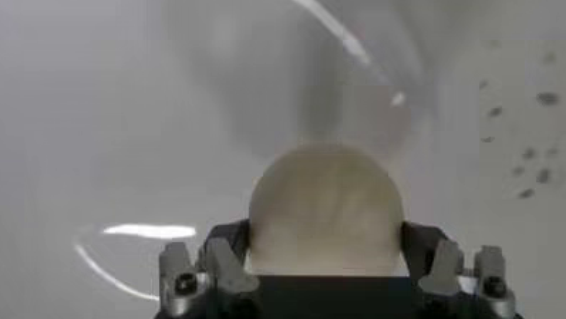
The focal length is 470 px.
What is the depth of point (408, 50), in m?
0.306
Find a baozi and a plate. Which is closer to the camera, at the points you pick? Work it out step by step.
Baozi: pixel (323, 210), depth ≈ 22.0 cm
Plate: pixel (70, 113), depth ≈ 30.2 cm
Compare the depths: 22.0 < 30.2
Answer: baozi
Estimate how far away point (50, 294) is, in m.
0.302
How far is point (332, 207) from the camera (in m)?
0.220
